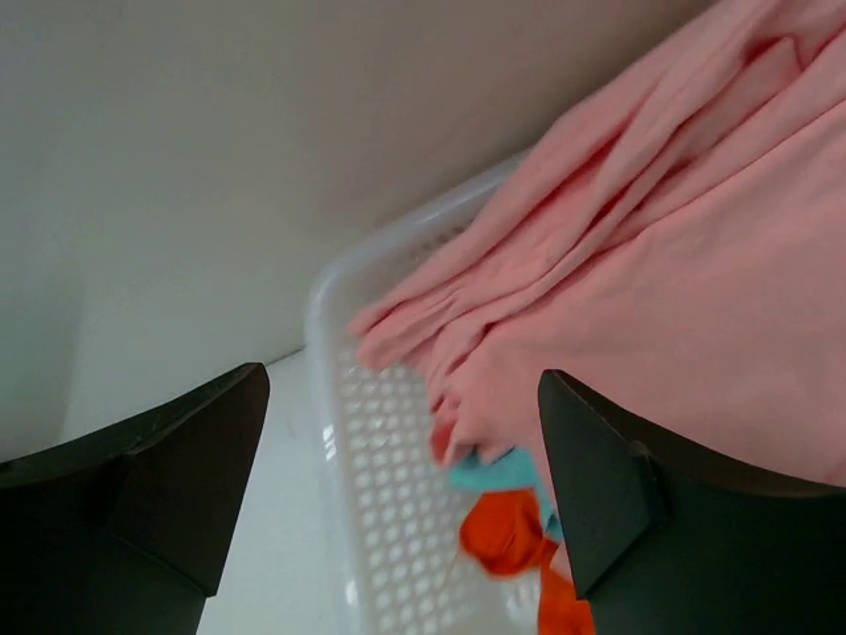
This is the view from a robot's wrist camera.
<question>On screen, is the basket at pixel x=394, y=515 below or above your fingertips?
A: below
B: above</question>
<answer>A: below</answer>
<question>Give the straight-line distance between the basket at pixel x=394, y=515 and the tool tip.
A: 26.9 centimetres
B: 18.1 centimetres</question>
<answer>B: 18.1 centimetres</answer>
